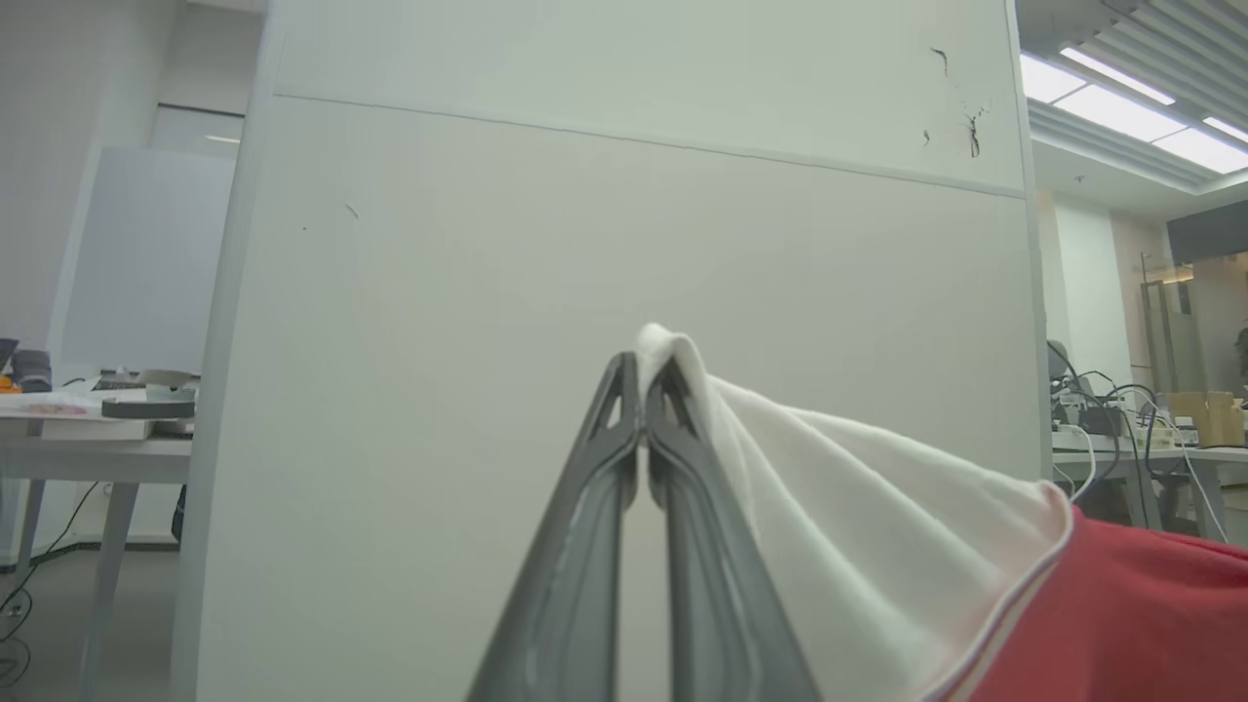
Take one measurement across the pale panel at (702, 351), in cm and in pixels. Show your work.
Physical span ≈ 111.7 cm
Endpoints: (208, 351), (1040, 351)
Span in the image = 1040 - 208 = 832 px
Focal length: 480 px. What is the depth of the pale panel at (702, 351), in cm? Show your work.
Depth = focal length × physical span / span in the image = 480 × 111.7 / 832 = 64.4 cm
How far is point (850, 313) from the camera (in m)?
0.652
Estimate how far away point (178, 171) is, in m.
0.746
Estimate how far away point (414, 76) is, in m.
0.576
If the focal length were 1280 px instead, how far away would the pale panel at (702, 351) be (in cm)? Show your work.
Depth = focal length × physical span / span in the image = 1280 × 111.7 / 832 = 171.8 cm
